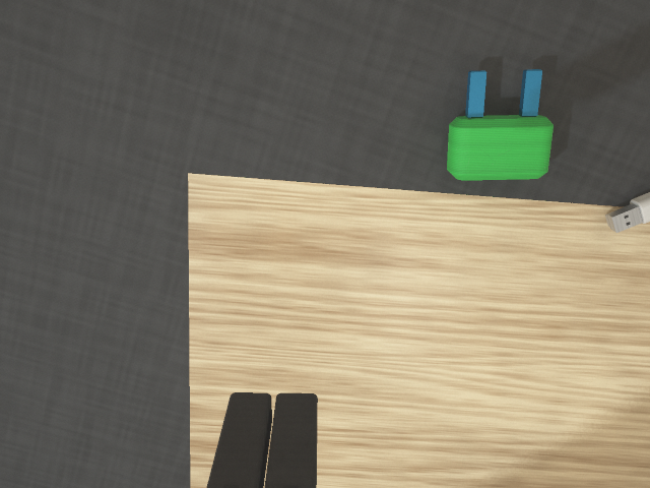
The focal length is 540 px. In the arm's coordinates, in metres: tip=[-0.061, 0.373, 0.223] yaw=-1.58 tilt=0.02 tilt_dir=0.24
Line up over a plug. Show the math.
Plug: pixel (500, 135)
Going straight down, the gripper lands at: (298, 231)
Error right in the picture ≈ 0.081 m
Error up in the picture ≈ 0.048 m
Picture right, in the arm's axes = (cos(yaw), sin(yaw)) = (cos(-1.58), sin(-1.58)) = (-0.009, -1.000)
Picture up, in the arm's axes = (-sin(yaw), cos(yaw)) = (1.000, -0.009)
Move = error right · picture right + error up · picture up = 0.081 · (-0.009, -1.000) + 0.048 · (1.000, -0.009) = (0.047, -0.081) m
Goal = tip + move = (-0.061, 0.373) + (0.047, -0.081) = (-0.014, 0.292) m
Distance to move = √(0.047² + (-0.081)²) = 0.094 m
Lined up before moving (within 0.02 m)? 0.094 ≥ 0.02, so no
